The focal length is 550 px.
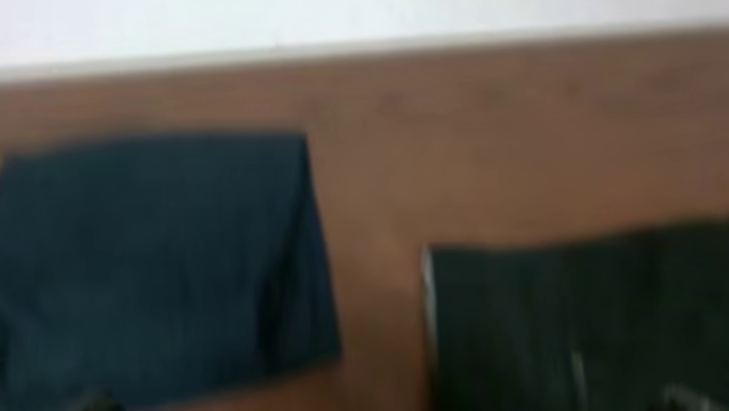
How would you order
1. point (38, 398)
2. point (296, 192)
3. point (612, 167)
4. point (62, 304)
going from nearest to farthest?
point (38, 398) < point (62, 304) < point (296, 192) < point (612, 167)

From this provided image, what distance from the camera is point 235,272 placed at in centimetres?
39.5

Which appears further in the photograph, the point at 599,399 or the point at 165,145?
the point at 165,145

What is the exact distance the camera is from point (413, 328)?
1.343 feet

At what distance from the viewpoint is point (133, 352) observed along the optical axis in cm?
36.2

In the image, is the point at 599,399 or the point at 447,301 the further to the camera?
the point at 447,301

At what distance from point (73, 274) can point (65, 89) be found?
330 mm

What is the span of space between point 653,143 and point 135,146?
1.570ft

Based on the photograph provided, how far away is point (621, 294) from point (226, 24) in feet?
1.59

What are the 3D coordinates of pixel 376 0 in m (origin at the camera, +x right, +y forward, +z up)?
(0.014, 0.612, 0.224)

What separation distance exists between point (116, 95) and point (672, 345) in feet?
1.94

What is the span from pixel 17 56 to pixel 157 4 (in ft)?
0.59

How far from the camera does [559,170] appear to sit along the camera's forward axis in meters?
0.51

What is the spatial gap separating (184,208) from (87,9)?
1.009ft

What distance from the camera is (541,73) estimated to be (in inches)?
24.12

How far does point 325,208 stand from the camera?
494mm

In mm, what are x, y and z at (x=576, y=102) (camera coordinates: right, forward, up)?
(225, 576, 108)

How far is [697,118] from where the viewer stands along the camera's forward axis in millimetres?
550

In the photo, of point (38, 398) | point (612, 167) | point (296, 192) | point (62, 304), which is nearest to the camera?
point (38, 398)

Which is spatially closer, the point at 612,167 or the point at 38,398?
the point at 38,398

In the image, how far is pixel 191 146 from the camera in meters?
0.47

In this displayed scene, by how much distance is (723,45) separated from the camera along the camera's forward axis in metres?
0.63

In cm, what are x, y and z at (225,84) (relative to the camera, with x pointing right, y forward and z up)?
(-15.4, 62.5, 13.5)
